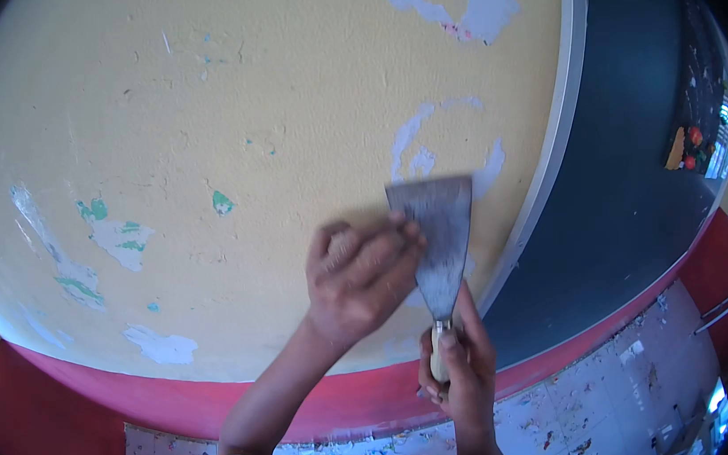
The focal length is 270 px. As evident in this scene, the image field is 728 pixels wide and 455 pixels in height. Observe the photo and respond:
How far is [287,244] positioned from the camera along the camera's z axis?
8.99 inches

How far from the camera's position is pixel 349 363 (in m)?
0.426

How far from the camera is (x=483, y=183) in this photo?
223 millimetres

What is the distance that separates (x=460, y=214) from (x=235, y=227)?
18.5cm

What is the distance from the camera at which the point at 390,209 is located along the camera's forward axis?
212mm

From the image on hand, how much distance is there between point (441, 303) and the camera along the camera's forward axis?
0.223 m

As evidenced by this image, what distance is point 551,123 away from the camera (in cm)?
16.6

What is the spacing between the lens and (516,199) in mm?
242

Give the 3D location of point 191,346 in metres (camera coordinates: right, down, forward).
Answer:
(-0.258, 0.176, 0.321)

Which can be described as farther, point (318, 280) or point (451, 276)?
point (451, 276)

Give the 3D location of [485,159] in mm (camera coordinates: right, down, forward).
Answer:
(102, -57, 209)

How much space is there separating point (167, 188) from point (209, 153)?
5.0 centimetres

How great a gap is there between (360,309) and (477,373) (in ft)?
0.419

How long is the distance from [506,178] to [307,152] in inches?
6.87

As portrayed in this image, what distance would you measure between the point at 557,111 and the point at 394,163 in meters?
0.139

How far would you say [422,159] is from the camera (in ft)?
0.660

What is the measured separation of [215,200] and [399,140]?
146mm

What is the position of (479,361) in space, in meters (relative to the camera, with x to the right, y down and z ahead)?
(0.104, 0.118, 0.207)

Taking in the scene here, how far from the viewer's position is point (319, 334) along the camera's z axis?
0.738ft
